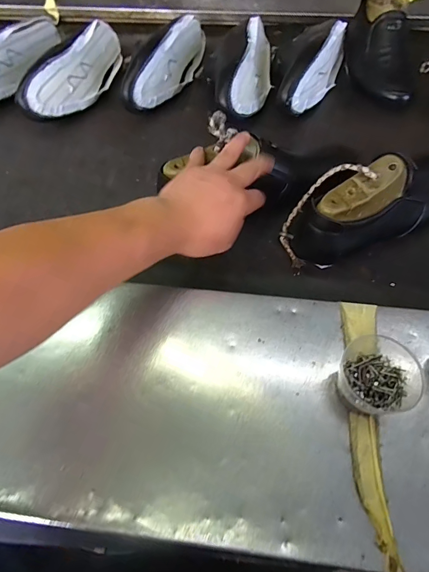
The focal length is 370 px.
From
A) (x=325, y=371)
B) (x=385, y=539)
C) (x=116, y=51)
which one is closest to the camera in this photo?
(x=385, y=539)

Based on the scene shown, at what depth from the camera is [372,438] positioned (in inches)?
12.21

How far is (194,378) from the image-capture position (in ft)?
1.113

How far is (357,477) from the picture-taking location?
0.960ft

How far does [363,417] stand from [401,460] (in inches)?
1.66

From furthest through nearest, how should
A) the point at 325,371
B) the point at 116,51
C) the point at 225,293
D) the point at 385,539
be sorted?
the point at 116,51, the point at 225,293, the point at 325,371, the point at 385,539

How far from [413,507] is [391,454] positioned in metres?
0.039

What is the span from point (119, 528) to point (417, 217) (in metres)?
0.454

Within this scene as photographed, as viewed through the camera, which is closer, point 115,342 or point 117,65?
point 115,342

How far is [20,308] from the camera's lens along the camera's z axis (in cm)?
24.1

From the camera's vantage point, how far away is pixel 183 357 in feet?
1.151

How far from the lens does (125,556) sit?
44.5 centimetres

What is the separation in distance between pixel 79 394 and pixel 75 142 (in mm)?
437

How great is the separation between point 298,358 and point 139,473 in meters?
0.172

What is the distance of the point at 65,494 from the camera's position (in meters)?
0.295

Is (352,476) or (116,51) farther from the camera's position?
(116,51)

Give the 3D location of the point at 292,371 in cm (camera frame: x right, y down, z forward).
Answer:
(7.3, 7.9, 34.0)

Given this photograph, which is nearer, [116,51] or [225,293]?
[225,293]

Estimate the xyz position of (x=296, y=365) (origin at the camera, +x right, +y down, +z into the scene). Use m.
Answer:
(0.077, 0.075, 0.344)

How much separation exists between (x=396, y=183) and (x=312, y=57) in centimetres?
29.0

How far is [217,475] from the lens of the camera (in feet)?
0.979

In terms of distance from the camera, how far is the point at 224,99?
21.32 inches

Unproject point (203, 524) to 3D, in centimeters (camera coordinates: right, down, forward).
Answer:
(-0.8, 18.2, 28.0)
